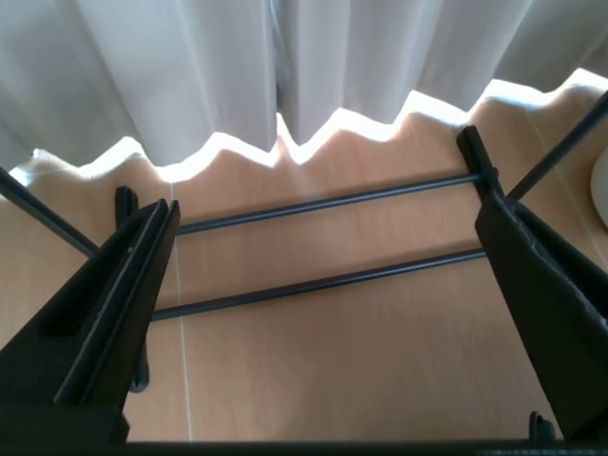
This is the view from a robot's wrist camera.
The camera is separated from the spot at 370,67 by 0.787m.
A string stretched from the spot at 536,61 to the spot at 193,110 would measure 0.721m.
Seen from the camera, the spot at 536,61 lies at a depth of 0.875m.
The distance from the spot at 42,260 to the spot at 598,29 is 1.188m.
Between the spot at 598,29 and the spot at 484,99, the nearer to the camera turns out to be the spot at 598,29.
